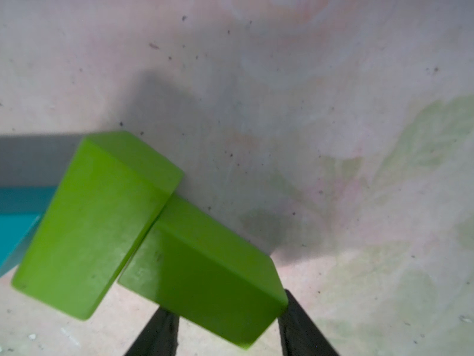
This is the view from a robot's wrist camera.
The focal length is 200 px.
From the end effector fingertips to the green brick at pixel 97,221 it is 0.06 m.
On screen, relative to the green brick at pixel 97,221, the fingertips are lower.
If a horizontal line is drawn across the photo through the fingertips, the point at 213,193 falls above it.
